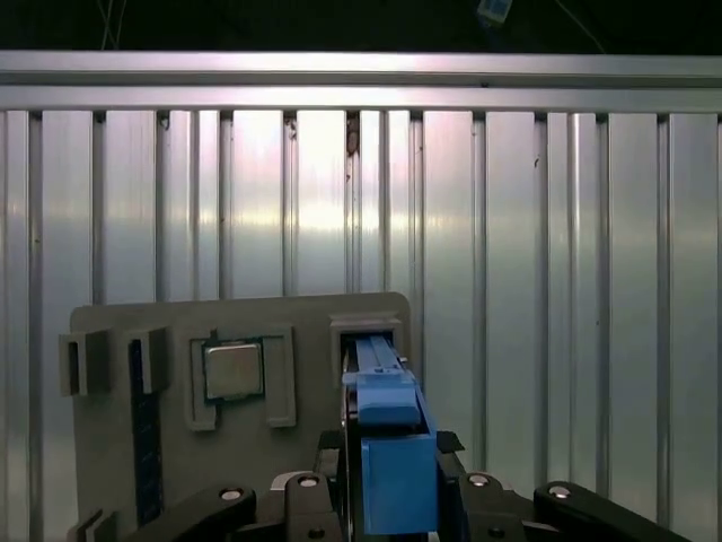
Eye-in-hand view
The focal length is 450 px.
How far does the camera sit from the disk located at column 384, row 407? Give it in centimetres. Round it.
It's about 13 centimetres away.

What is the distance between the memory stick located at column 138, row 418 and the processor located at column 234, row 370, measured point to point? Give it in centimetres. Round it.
Somewhere around 6 centimetres.

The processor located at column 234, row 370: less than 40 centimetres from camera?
Yes

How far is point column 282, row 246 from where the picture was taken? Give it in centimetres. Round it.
The depth is 28 centimetres.

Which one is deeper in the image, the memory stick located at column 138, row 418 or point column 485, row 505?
That would be the memory stick located at column 138, row 418.

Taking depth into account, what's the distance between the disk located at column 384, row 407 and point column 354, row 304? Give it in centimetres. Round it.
15 centimetres or so.

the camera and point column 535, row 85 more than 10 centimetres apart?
Yes

